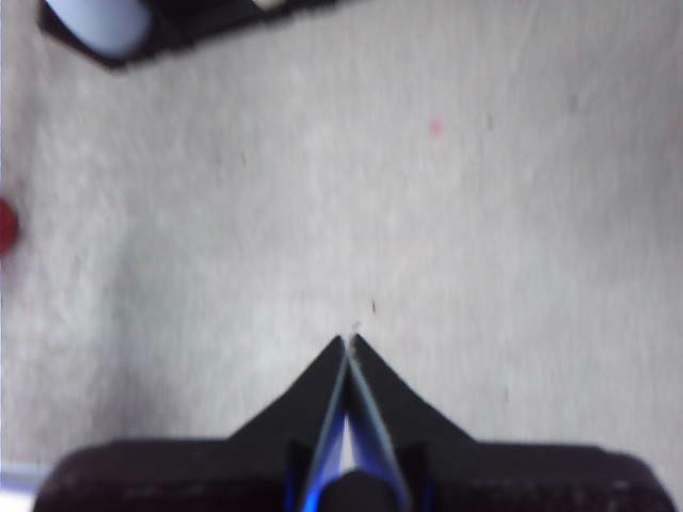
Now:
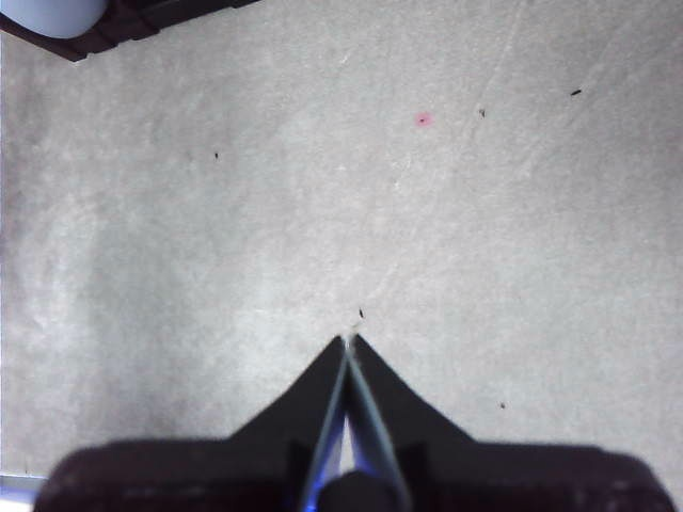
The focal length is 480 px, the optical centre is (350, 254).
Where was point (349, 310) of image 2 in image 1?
[362, 304]
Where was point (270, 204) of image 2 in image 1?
[291, 205]
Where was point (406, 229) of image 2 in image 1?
[417, 229]
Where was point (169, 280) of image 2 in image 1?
[192, 274]
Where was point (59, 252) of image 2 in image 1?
[89, 248]
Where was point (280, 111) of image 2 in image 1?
[304, 121]
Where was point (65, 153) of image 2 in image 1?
[101, 156]
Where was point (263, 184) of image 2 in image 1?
[285, 186]
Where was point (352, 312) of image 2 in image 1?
[365, 305]
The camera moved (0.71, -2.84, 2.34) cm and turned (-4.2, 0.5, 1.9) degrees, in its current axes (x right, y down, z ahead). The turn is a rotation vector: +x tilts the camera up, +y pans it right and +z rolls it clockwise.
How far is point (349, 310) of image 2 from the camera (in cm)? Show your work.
Match in image 1: (362, 304)
Lens distortion: small
Without the rotation = (362, 304) rotated by (4.2, -0.5, -1.9) degrees = (359, 268)
Parallax in y = 268 − 310 = -42 px
Pixels from centre = 268 − 254 = 14 px
Depth = (focal length × move down − pixels from centre × move ahead) / parallax = (480 × (-2.84) − 14 × 2.34) / (-42) = (-1363.2 − 32.76) / (-42) = -1395.96 / (-42) = 33.2 cm
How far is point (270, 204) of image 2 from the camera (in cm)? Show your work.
Match in image 1: (291, 205)
Lens distortion: small
Without the rotation = (291, 205) rotated by (4.2, -0.5, -1.9) degrees = (284, 171)
Parallax in y = 171 − 204 = -33 px
Pixels from centre = 171 − 254 = -83 px
Depth = (focal length × move down − pixels from centre × move ahead) / parallax = (480 × (-2.84) − (-83) × 2.34) / (-33) = (-1363.2 − (-194.22)) / (-33) = -1168.98 / (-33) = 35.4 cm
